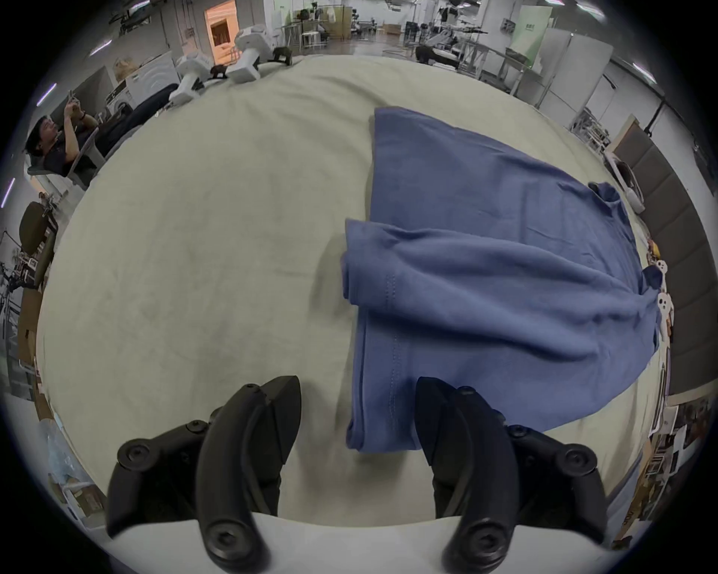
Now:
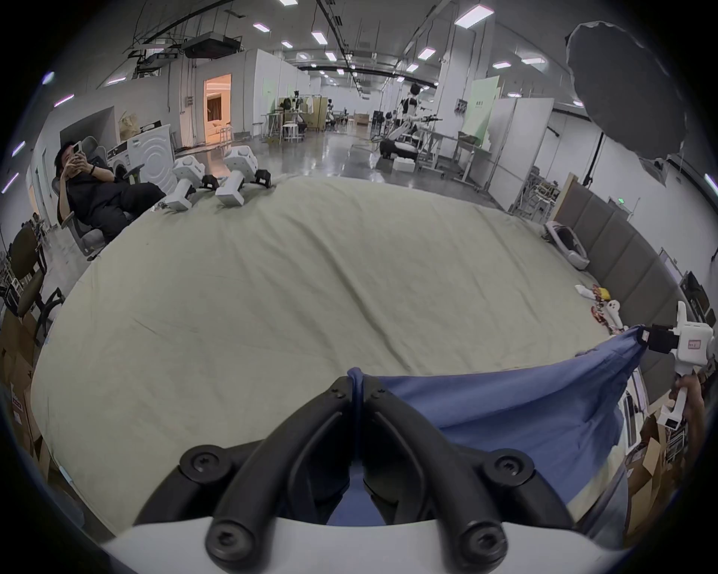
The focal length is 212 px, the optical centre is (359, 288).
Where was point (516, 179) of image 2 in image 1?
[568, 109]
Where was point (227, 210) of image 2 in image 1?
[240, 85]
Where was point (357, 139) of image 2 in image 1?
[388, 45]
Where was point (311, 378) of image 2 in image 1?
[342, 207]
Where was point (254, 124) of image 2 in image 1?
[268, 39]
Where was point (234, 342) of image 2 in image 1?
[227, 177]
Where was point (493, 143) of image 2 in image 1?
[545, 67]
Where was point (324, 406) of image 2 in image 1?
on the gripper
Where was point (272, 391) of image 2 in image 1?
[272, 229]
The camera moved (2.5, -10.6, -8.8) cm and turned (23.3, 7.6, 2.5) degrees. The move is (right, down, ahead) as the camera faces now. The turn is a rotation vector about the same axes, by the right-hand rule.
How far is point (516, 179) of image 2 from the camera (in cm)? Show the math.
Same point in image 1: (568, 109)
Lens distortion: too large to triangulate
Depth ≈ 204.5 cm
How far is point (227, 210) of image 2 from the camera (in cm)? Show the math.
Same point in image 1: (240, 85)
Lens distortion: too large to triangulate
Depth ≈ 51.8 cm
